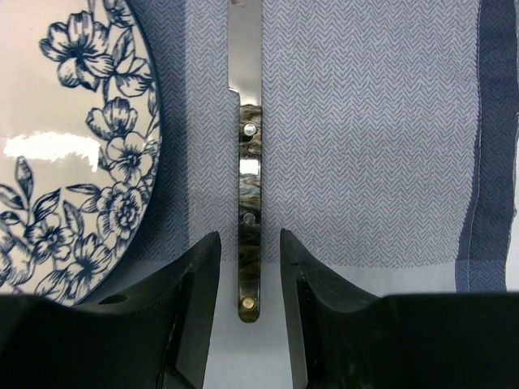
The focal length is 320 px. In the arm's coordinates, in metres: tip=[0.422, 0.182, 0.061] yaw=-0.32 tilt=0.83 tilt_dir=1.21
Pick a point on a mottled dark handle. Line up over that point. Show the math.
Mottled dark handle: pixel (249, 192)
Where the gripper would land: (249, 231)
Gap right in the picture: about -0.001 m
Gap up in the picture: about 0.021 m
Picture right, in the arm's axes = (cos(yaw), sin(yaw)) = (cos(-0.32), sin(-0.32)) = (0.949, -0.315)
Picture up, in the arm's axes = (-sin(yaw), cos(yaw)) = (0.315, 0.949)
Move = gap right * picture right + gap up * picture up = -0.001 * (0.949, -0.315) + 0.021 * (0.315, 0.949) = (0.006, 0.020) m
Target = tip + move = (0.422, 0.182) + (0.006, 0.020) = (0.428, 0.202) m
Distance to move = sqrt(0.006^2 + 0.020^2) = 0.021 m
Lined up to begin with (within 0.02 m)? 0.021 >= 0.02, so no
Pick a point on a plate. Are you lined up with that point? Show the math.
Plate: pixel (79, 123)
Where the gripper would land: (249, 231)
Gap right in the picture: about -0.085 m
Gap up in the picture: about 0.056 m
Picture right, in the arm's axes = (cos(yaw), sin(yaw)) = (cos(-0.32), sin(-0.32)) = (0.949, -0.315)
Picture up, in the arm's axes = (-sin(yaw), cos(yaw)) = (0.315, 0.949)
Move = gap right * picture right + gap up * picture up = -0.085 * (0.949, -0.315) + 0.056 * (0.315, 0.949) = (-0.063, 0.080) m
Target = tip + move = (0.422, 0.182) + (-0.063, 0.080) = (0.359, 0.262) m
Distance to move = sqrt((-0.063)^2 + 0.080^2) = 0.102 m
Lined up (within 0.02 m)? 0.102 >= 0.02, so no
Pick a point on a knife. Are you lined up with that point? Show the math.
Knife: pixel (244, 11)
Where the gripper would land: (249, 231)
Gap right in the picture: about -0.002 m
Gap up in the picture: about 0.112 m
Picture right, in the arm's axes = (cos(yaw), sin(yaw)) = (cos(-0.32), sin(-0.32)) = (0.949, -0.315)
Picture up, in the arm's axes = (-sin(yaw), cos(yaw)) = (0.315, 0.949)
Move = gap right * picture right + gap up * picture up = -0.002 * (0.949, -0.315) + 0.112 * (0.315, 0.949) = (0.033, 0.107) m
Target = tip + move = (0.422, 0.182) + (0.033, 0.107) = (0.455, 0.289) m
Distance to move = sqrt(0.033^2 + 0.107^2) = 0.112 m
Lined up (within 0.02 m)? 0.112 >= 0.02, so no
